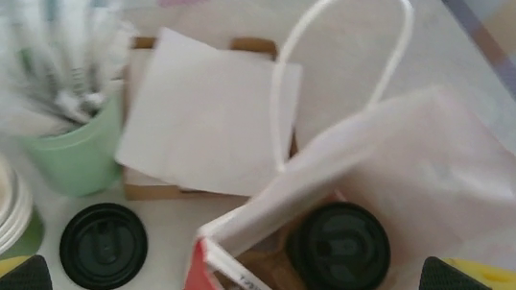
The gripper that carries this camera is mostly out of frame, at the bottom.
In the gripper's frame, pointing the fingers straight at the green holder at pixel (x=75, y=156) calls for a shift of 148 mm left and 99 mm down.
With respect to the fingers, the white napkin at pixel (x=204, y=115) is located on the left.
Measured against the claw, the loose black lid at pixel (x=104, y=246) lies left.
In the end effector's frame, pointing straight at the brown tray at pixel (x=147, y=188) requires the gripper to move down.
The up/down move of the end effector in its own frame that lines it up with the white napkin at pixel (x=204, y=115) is 114 mm down.
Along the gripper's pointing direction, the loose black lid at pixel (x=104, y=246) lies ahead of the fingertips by 248 mm.
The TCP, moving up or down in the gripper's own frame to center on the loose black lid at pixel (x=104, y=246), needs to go 216 mm down.
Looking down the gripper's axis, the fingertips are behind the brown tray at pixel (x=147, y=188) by 288 mm.
